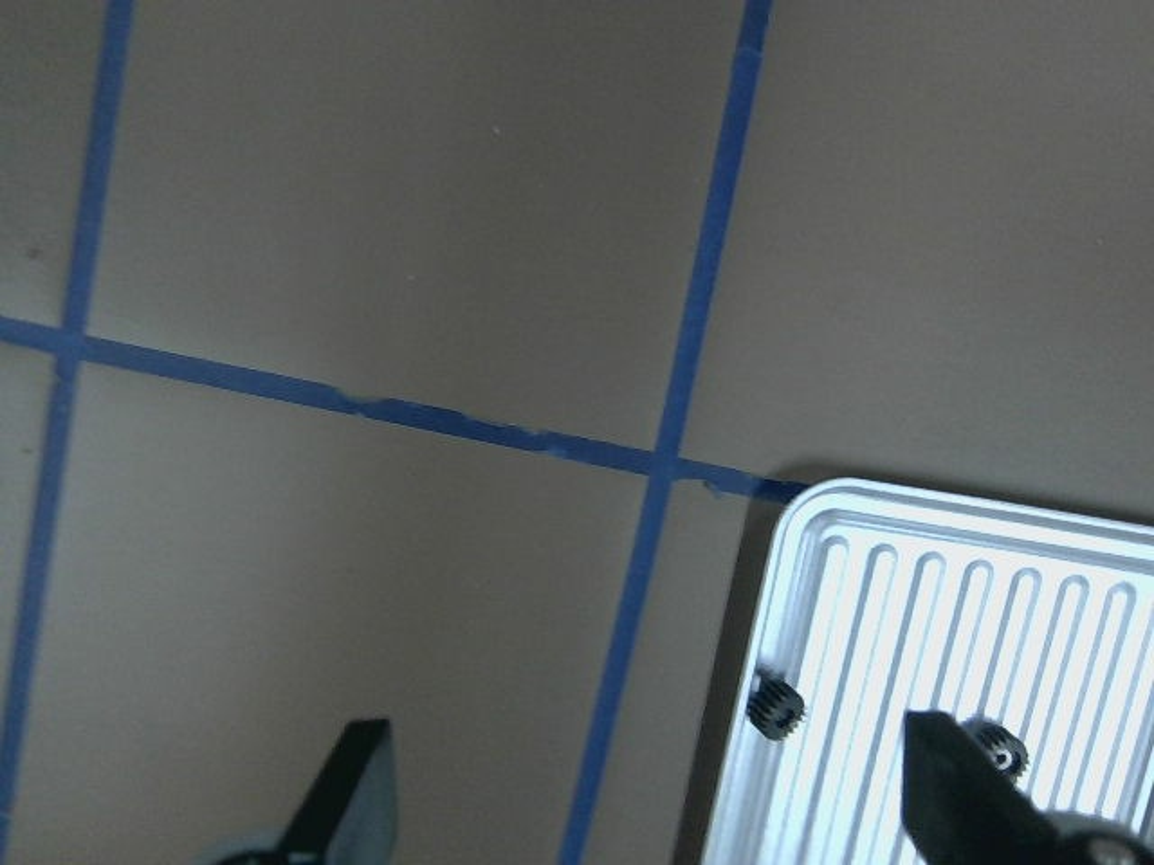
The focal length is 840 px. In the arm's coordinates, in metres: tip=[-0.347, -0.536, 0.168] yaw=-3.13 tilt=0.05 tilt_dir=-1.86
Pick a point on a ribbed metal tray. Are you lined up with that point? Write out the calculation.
Ribbed metal tray: pixel (907, 599)
Spot straight below the gripper: (605, 544)
Offset right in the image ≈ 0.124 m
Offset up in the image ≈ -0.025 m
Image right, in the arm's axes = (cos(yaw), sin(yaw)) = (cos(-3.13), sin(-3.13)) = (-1.000, -0.012)
Image up, in the arm's axes = (-sin(yaw), cos(yaw)) = (0.012, -1.000)
Move = offset right × image right + offset up × image up = 0.124 × (-1.000, -0.012) + (-0.025) × (0.012, -1.000) = (-0.124, 0.024) m
Goal = tip + move = (-0.347, -0.536) + (-0.124, 0.024) = (-0.471, -0.512) m
Length of the move = √((-0.124)² + 0.024²) = 0.126 m
Lined up (within 0.02 m)? 0.126 ≥ 0.02, so no
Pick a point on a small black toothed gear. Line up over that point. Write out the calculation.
Small black toothed gear: pixel (776, 710)
Spot straight below the gripper: (605, 544)
Offset right in the image ≈ 0.065 m
Offset up in the image ≈ -0.066 m
Image right, in the arm's axes = (cos(yaw), sin(yaw)) = (cos(-3.13), sin(-3.13)) = (-1.000, -0.012)
Image up, in the arm's axes = (-sin(yaw), cos(yaw)) = (0.012, -1.000)
Move = offset right × image right + offset up × image up = 0.065 × (-1.000, -0.012) + (-0.066) × (0.012, -1.000) = (-0.066, 0.065) m
Goal = tip + move = (-0.347, -0.536) + (-0.066, 0.065) = (-0.413, -0.471) m
Length of the move = √((-0.066)² + 0.065²) = 0.093 m
Lined up to begin with (within 0.02 m)? 0.093 ≥ 0.02, so no
